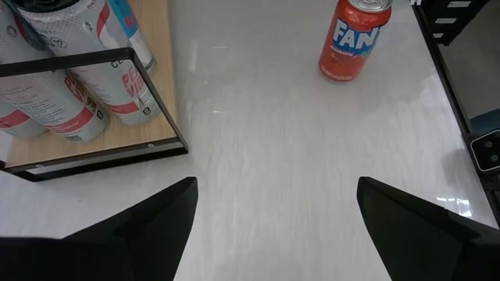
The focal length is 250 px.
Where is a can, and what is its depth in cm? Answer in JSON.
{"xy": [362, 16], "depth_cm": 28.8}
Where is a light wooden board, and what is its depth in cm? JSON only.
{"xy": [48, 147], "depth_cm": 28.9}
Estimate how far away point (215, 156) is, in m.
0.336
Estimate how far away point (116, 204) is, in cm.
30.9
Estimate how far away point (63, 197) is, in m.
0.313
